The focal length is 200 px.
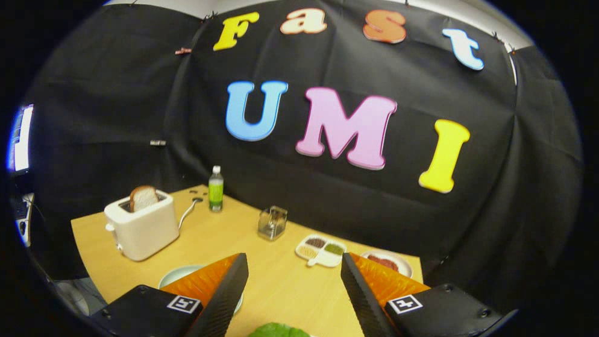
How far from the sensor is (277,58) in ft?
2.43

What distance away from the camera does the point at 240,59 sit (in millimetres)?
806

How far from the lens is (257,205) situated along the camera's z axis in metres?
0.89

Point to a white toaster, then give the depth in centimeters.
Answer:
[142,231], 36.2 centimeters

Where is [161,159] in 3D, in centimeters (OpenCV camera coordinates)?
(-84.1, -7.4, 99.7)

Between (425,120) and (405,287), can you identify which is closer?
(405,287)

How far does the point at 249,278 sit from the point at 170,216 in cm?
30.3

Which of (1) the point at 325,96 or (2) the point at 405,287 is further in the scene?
(1) the point at 325,96

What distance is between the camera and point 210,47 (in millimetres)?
865

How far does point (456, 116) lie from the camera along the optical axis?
0.53 metres

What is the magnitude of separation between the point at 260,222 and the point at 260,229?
0.03 metres

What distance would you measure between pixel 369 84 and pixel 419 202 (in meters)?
0.54

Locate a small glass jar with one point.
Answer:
[272,222]

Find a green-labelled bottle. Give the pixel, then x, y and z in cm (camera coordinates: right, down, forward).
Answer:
(216, 188), at (-33.5, 9.1, 73.9)

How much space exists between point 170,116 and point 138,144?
27.2 centimetres

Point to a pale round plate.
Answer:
(175, 274)

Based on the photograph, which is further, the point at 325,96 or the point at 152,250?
the point at 325,96

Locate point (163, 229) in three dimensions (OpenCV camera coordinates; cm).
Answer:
(-39.4, 19.5, 44.3)

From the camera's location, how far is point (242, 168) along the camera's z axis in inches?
35.13

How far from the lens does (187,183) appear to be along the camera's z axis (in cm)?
105.8

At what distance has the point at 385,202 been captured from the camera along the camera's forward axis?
687 millimetres
